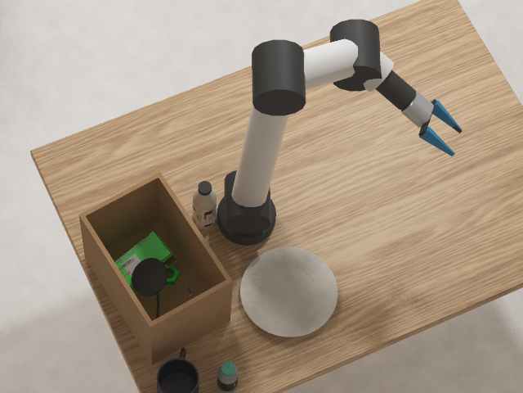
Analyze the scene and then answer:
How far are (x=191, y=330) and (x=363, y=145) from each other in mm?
640

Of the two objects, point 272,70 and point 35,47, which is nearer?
point 272,70

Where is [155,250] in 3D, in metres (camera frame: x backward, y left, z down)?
(-3.505, 0.232, 0.119)

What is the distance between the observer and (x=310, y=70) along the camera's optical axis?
310.8cm

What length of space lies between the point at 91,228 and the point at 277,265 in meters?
0.457

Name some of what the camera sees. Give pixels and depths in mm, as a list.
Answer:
- bottle [227,377]: 3400 mm
- mug [178,376]: 3480 mm

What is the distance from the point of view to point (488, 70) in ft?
12.675

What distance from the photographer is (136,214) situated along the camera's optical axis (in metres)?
3.545

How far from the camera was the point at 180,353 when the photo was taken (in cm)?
343.5

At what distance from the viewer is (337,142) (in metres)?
3.758

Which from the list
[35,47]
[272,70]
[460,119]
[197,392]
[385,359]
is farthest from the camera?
[35,47]

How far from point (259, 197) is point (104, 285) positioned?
15.83 inches

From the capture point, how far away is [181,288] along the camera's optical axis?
3.573 metres

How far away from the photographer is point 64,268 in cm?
430.9

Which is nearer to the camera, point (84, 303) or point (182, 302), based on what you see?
point (182, 302)

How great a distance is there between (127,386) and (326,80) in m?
1.327

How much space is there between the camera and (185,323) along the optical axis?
3401 mm

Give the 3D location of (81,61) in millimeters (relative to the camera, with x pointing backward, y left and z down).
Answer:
(-4597, 518, -386)
